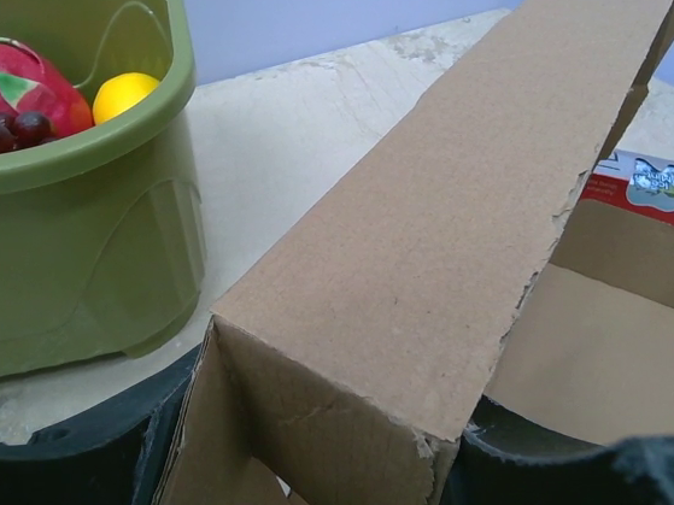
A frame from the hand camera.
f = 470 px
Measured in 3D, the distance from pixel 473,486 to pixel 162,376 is 70 mm.
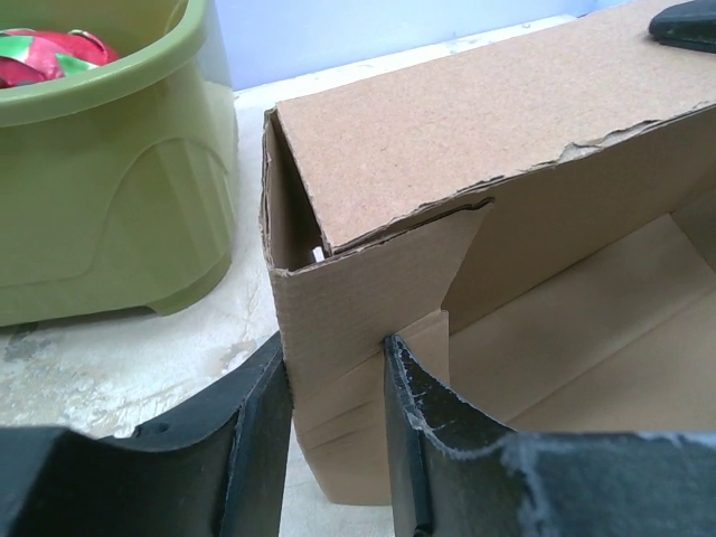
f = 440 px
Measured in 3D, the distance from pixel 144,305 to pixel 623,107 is 280 mm.
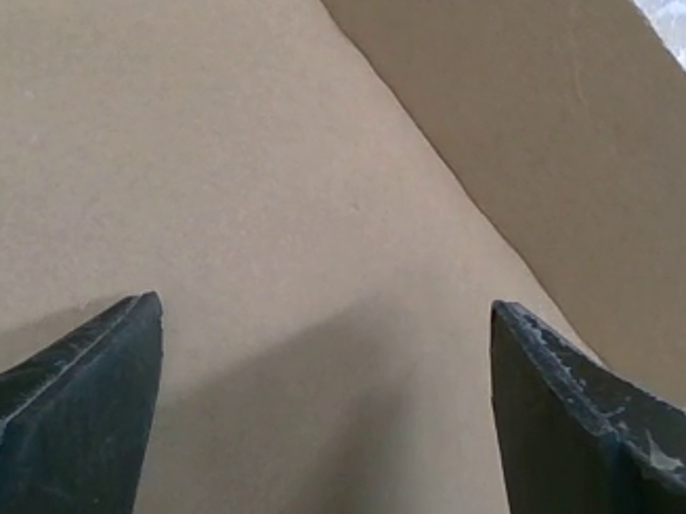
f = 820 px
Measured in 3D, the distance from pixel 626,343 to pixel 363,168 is 74 mm.
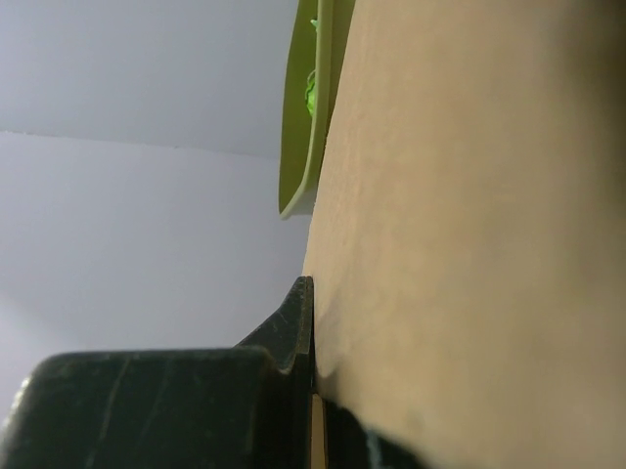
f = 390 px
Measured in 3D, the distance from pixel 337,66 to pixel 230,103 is 470 mm.
